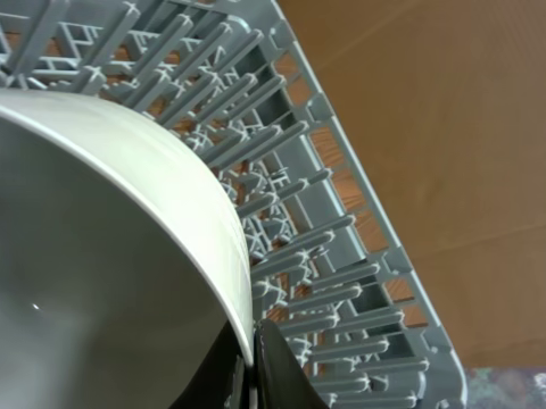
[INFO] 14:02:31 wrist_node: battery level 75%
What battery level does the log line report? The log line reports a battery level of 75%.
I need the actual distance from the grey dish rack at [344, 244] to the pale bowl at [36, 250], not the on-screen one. approximately 32.4 cm
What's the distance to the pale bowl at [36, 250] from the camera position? approximately 13.4 cm
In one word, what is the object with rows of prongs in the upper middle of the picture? Rack
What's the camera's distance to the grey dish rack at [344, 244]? approximately 41.1 cm
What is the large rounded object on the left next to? The white dish is next to the grey dish rack.
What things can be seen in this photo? A white bowl-like dish, a grey dish rack, black gripper fingertips, a brown surface and a bit of something patterned in the corner.
